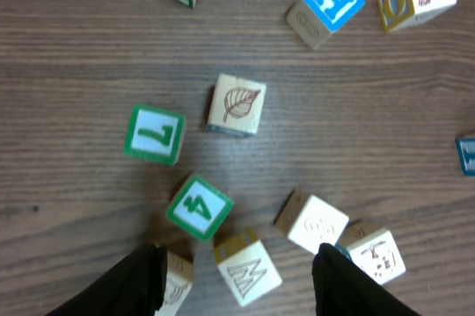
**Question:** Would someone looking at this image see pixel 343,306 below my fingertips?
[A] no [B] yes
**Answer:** [B] yes

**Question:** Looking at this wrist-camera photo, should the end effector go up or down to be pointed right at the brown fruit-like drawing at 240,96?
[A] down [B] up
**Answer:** [B] up

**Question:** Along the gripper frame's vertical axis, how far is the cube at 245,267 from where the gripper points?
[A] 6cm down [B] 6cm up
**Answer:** [A] 6cm down

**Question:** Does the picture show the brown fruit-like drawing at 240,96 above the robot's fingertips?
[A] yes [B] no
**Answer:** [A] yes

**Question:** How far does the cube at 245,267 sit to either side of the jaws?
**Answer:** 1cm right

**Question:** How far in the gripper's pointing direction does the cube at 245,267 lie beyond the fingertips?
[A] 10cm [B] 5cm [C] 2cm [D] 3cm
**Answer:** [B] 5cm

